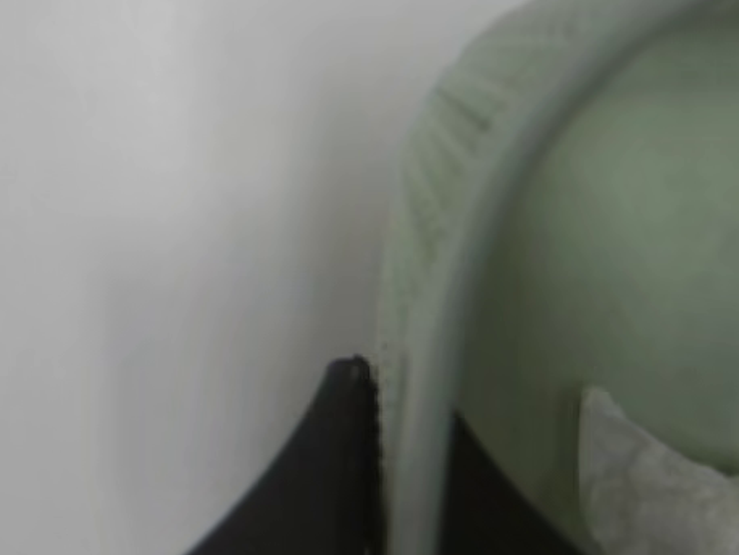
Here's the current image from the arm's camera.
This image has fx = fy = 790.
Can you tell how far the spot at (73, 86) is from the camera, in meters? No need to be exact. Approx. 0.19m
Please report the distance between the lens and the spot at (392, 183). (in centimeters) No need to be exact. Approx. 20cm
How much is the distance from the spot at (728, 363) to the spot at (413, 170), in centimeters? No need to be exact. Approx. 9cm
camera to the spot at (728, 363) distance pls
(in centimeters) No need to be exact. Approx. 18cm
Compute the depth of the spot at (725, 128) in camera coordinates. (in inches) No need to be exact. Approx. 7in
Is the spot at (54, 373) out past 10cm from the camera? Yes
